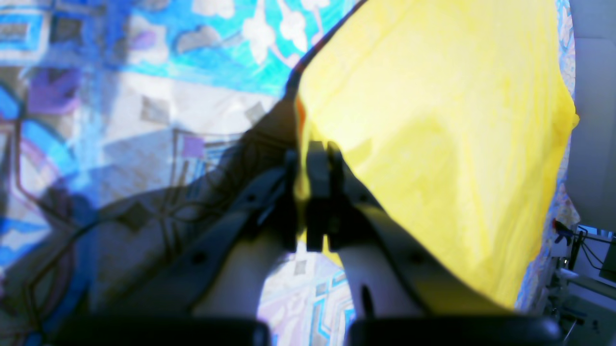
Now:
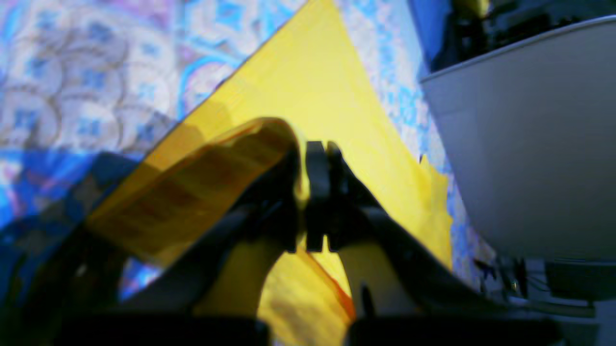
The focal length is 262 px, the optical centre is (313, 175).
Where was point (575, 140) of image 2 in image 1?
out of view
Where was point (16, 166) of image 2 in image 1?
out of view
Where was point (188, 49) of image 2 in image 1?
out of view
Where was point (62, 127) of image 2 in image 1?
out of view
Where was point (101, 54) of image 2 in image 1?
out of view
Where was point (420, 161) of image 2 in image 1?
[565, 86]
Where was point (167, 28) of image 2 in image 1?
out of view
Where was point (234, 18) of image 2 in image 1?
out of view
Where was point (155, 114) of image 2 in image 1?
out of view
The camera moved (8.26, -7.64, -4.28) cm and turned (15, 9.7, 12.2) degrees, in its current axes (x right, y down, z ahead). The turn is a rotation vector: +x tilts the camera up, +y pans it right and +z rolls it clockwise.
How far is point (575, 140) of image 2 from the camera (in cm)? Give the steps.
In image 1: out of view, so can't triangulate
Estimated depth ≈ 60.3 cm
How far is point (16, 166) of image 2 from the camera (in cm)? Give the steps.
In image 1: out of view, so can't triangulate
Estimated depth ≈ 13.1 cm
